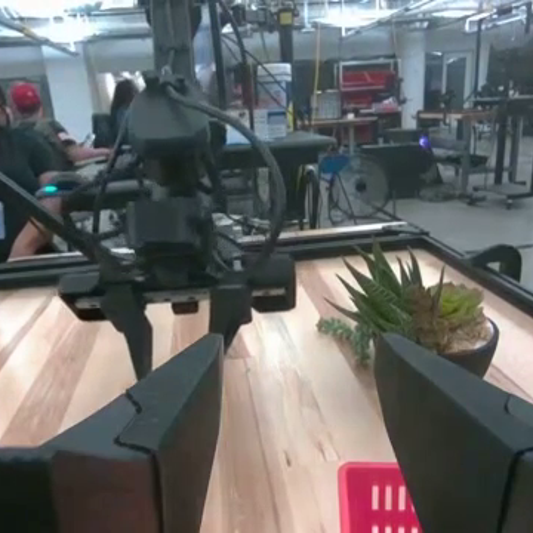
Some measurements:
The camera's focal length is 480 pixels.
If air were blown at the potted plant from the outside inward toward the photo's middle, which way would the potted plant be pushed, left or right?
left
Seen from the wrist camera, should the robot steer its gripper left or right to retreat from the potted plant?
left
